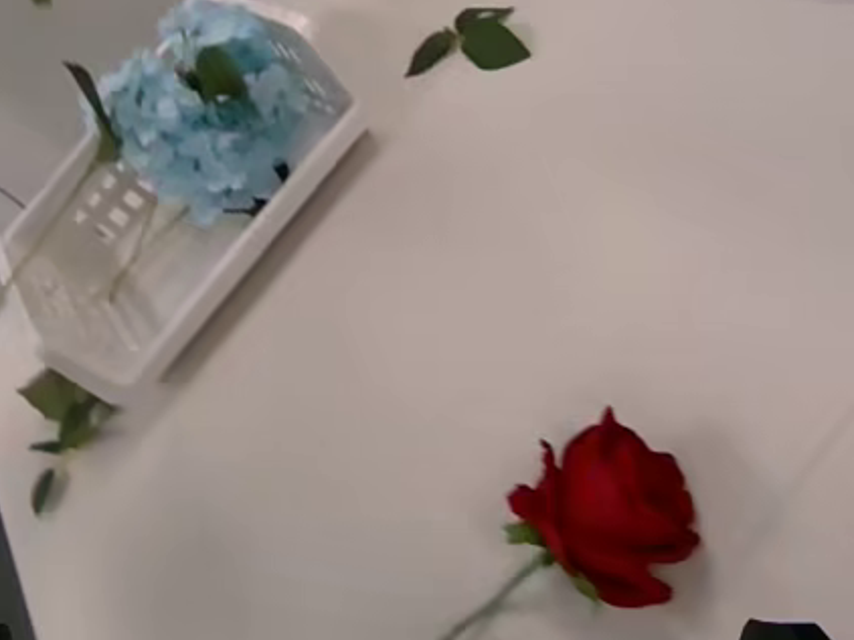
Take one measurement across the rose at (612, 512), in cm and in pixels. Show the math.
Physical span ≈ 7.3 cm
Opposite edges: (567, 573), (656, 453)
Span in the image = √((656 - 567)² + (573 - 453)²) = 149 px
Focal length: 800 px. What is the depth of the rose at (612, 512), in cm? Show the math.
Distance from the camera = focal length · physical span / span in the image = 800 · 7.3 / 149 = 39.2 cm
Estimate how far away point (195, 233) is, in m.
0.82
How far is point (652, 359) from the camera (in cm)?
45.0
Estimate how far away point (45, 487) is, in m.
0.74
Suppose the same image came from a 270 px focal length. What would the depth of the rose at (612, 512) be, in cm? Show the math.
Distance from the camera = focal length · physical span / span in the image = 270 · 7.3 / 149 = 13.2 cm
